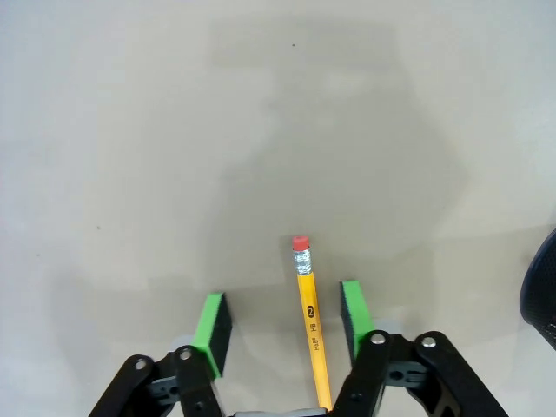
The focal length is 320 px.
What distance separates point 174,163 from the camera? Answer: 5.3 in
between point 47,380 and the yellow-orange pencil at 310,322 which is further from camera Answer: point 47,380
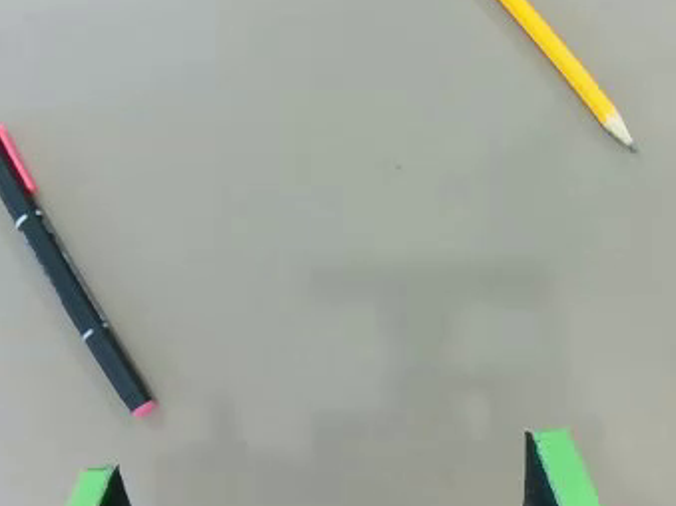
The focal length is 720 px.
What distance separates point 338,190 from the camera? Answer: 10.2 in
